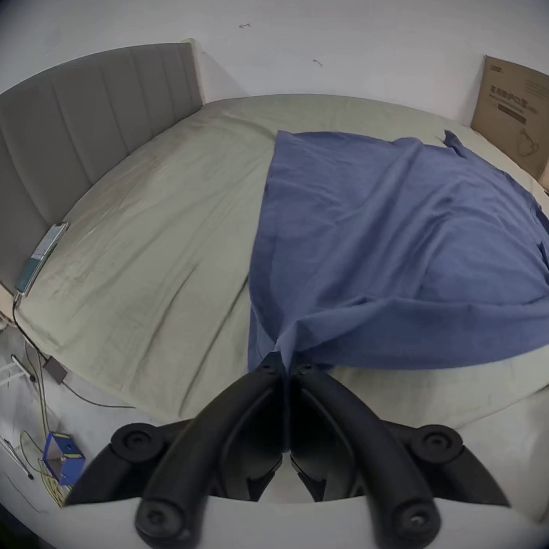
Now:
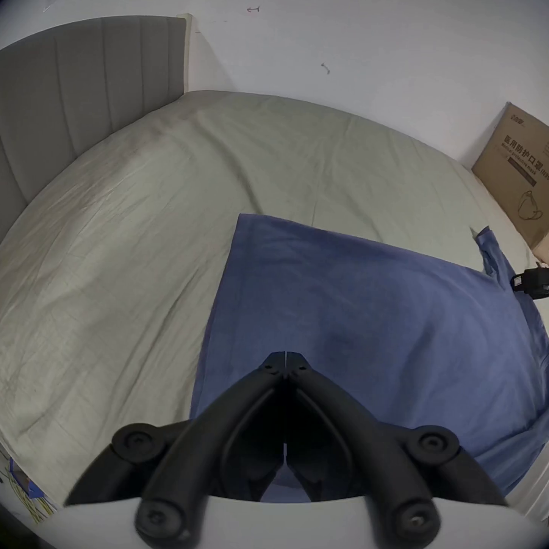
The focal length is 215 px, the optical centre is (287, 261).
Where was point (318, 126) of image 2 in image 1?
[321, 106]
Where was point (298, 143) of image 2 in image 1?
[308, 116]
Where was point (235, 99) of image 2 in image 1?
[249, 101]
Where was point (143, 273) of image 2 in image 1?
[217, 180]
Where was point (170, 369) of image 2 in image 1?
[243, 213]
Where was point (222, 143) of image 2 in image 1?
[251, 123]
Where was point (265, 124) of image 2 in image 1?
[280, 110]
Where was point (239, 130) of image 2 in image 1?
[261, 116]
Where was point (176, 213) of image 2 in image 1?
[232, 155]
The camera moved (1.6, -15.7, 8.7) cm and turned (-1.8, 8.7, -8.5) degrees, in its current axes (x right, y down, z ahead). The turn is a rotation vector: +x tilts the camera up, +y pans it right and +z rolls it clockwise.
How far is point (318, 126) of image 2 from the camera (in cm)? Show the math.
In image 1: (321, 106)
Lens distortion: too large to triangulate
Estimated depth ≈ 52.0 cm
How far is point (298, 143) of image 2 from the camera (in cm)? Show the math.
In image 1: (308, 116)
Lens distortion: too large to triangulate
Estimated depth ≈ 41.4 cm
